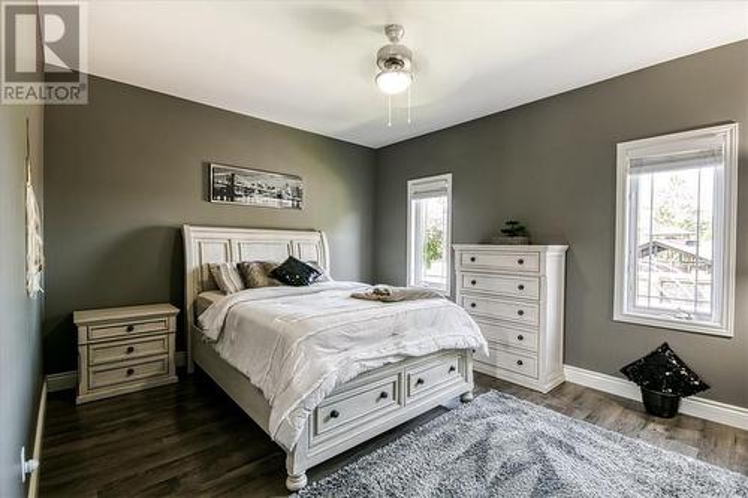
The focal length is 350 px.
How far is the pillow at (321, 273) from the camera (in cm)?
390.4
